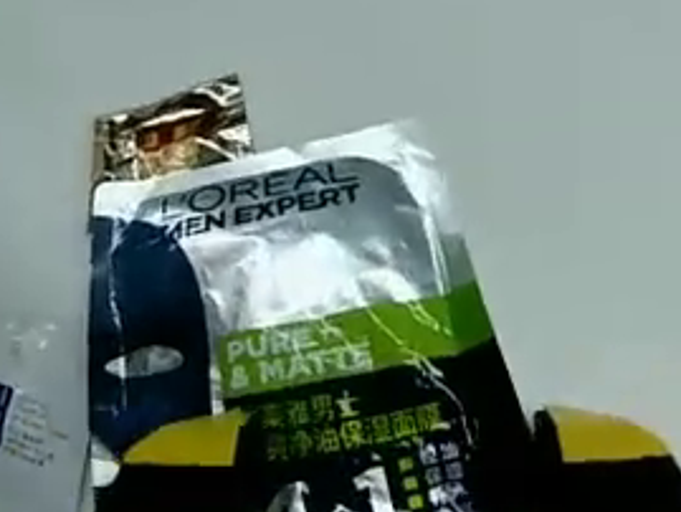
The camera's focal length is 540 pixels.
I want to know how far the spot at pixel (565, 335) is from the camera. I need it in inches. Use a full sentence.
The z-distance from the camera to the spot at pixel (565, 335) is 5.3in.

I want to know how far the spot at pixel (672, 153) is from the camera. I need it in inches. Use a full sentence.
The z-distance from the camera to the spot at pixel (672, 153) is 6.2in.

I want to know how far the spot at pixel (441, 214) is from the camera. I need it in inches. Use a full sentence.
The z-distance from the camera to the spot at pixel (441, 214) is 6.3in.

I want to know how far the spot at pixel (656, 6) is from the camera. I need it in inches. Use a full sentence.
The z-distance from the camera to the spot at pixel (656, 6) is 7.7in.

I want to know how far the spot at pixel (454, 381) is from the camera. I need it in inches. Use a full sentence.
The z-distance from the camera to the spot at pixel (454, 381) is 5.2in.

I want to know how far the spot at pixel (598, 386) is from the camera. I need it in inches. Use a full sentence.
The z-distance from the camera to the spot at pixel (598, 386) is 5.0in.

